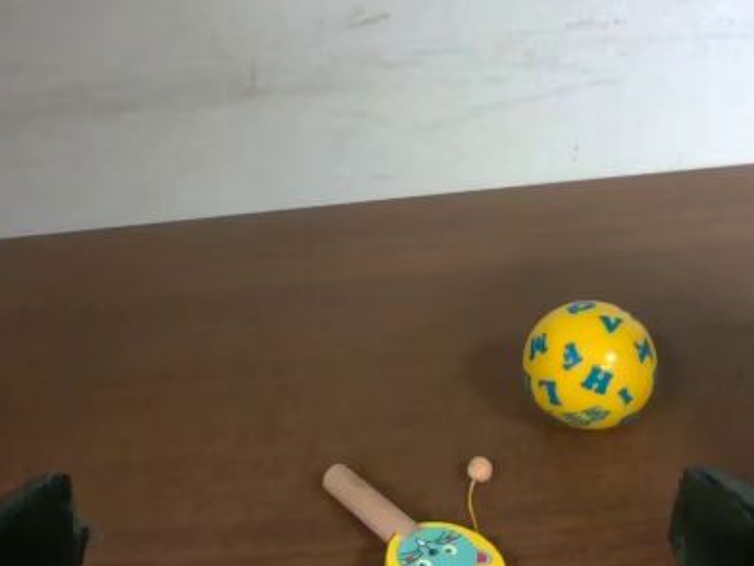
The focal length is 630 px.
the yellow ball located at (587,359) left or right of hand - right
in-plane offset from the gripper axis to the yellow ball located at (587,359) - right: 4 in, down: 4 in
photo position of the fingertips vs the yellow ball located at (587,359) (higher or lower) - lower
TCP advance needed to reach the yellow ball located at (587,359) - 8 in
